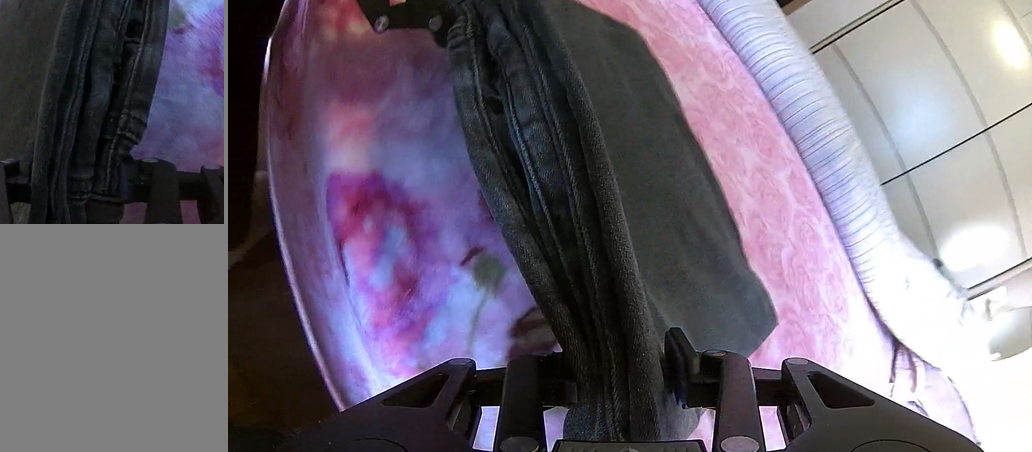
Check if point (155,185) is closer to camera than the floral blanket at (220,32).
Yes.

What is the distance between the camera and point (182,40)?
199mm.

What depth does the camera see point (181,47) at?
198mm.

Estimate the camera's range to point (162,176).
94mm.

